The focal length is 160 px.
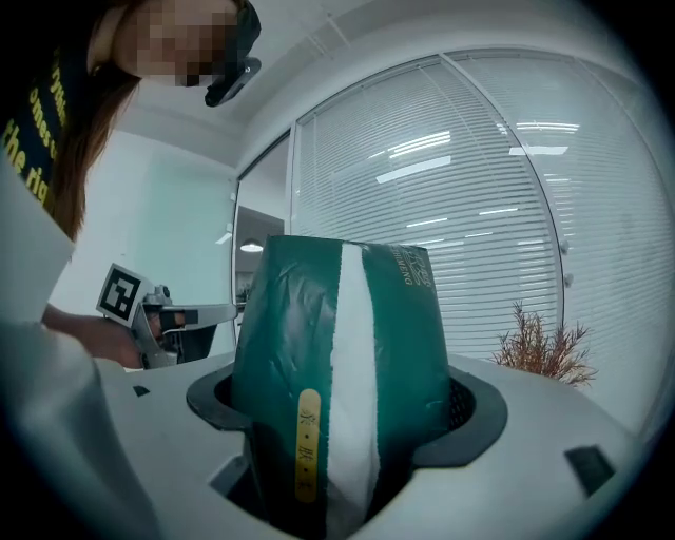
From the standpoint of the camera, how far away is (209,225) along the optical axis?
3.829ft

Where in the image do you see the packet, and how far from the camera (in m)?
[339,359], 0.062 m

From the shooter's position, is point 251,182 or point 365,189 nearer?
point 365,189

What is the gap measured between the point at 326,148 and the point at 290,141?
0.35m

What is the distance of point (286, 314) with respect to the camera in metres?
0.07

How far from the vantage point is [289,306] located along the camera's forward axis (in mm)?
69

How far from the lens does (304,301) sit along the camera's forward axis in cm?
7.1

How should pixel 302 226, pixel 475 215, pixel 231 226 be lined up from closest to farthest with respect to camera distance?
pixel 475 215, pixel 302 226, pixel 231 226

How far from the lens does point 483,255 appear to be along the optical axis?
1.257 feet

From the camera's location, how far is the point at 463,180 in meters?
0.42

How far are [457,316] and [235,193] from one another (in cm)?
192.6

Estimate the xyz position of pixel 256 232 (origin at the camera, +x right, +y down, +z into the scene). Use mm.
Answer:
(-971, -441, 1756)

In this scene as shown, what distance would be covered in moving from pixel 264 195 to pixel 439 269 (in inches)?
76.95

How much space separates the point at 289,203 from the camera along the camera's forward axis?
2.793 feet

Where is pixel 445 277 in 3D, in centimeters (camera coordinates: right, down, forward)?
(33.9, 2.7, 44.7)

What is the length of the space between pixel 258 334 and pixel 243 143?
2370mm

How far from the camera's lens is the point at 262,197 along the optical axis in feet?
5.55

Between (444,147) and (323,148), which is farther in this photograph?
(323,148)
